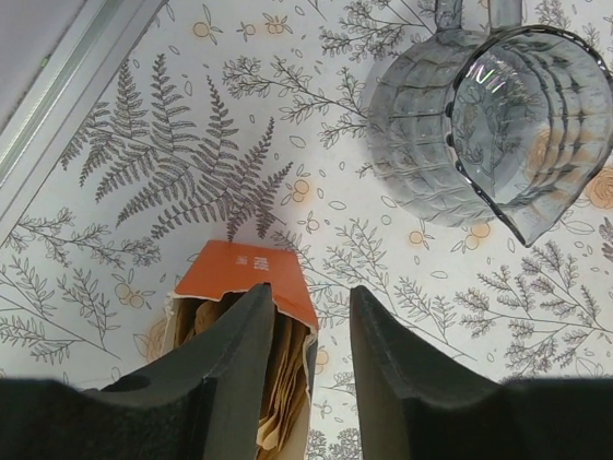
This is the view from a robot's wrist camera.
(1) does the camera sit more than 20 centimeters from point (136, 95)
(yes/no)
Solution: yes
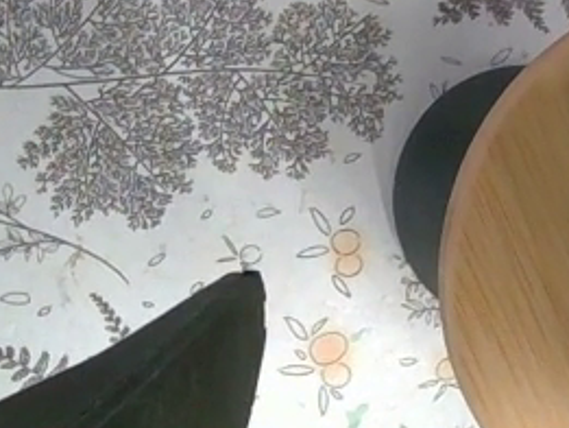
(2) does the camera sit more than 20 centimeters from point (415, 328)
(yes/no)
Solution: yes
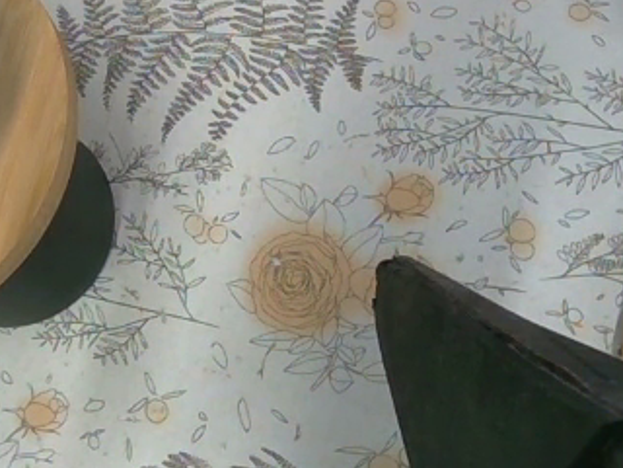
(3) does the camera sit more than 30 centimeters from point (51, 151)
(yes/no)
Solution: no
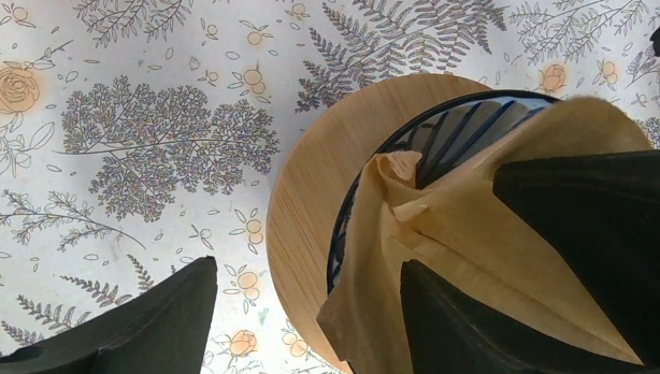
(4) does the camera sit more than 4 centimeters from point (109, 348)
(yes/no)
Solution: yes
